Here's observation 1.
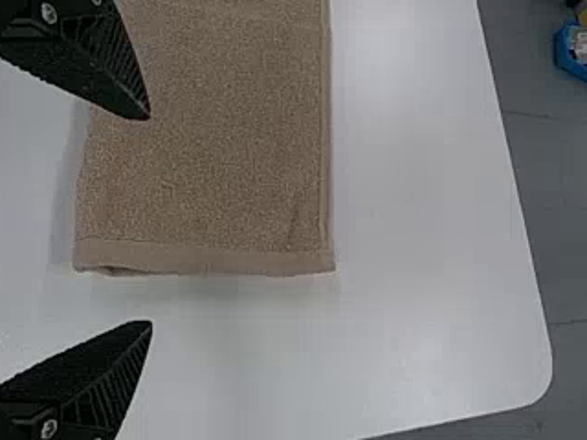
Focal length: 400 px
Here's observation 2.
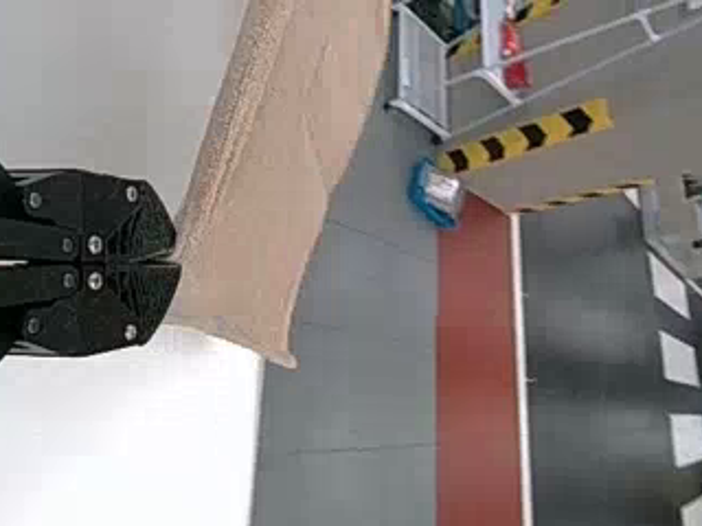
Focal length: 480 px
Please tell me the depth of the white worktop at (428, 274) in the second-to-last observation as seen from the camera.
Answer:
Around 31.5cm
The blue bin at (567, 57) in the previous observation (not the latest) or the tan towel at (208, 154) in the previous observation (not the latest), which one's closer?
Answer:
The tan towel
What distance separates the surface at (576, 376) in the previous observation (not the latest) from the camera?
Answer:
Around 132.6cm
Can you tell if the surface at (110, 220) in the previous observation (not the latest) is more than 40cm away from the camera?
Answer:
No
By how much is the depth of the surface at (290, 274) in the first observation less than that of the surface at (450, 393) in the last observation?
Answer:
197.3cm
